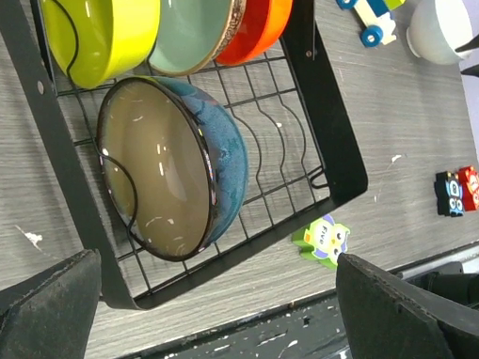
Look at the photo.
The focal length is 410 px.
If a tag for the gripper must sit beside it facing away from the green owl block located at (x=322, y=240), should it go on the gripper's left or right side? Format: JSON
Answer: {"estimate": "left"}
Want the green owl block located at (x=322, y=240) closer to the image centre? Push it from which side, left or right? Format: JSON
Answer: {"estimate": "right"}
